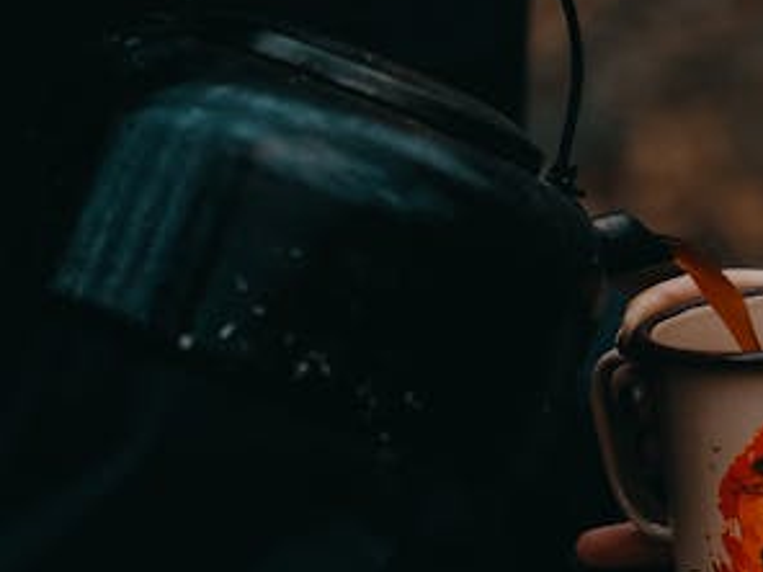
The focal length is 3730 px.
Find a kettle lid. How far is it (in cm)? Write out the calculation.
Location: (372, 81)
Edge pixels: (189, 9), (540, 153)
Size in the image = √((540 − 189)² + (153 − 9)²) = 379 px
Real size ≈ 10.5 cm
Depth = focal length × real size ÷ size in the image = 3730 × 10.5 ÷ 379 = 103.3 cm
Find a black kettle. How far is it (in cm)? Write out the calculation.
Location: (341, 228)
Edge pixels: (104, 140), (589, 325)
Size in the image = √((589 − 104)² + (325 − 140)²) = 519 px
Real size ≈ 14.2 cm
Depth = focal length × real size ÷ size in the image = 3730 × 14.2 ÷ 519 = 102.1 cm
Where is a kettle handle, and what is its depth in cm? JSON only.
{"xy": [565, 6], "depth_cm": 116.1}
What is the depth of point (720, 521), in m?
1.142
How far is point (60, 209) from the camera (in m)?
1.037
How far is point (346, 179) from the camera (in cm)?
101.4
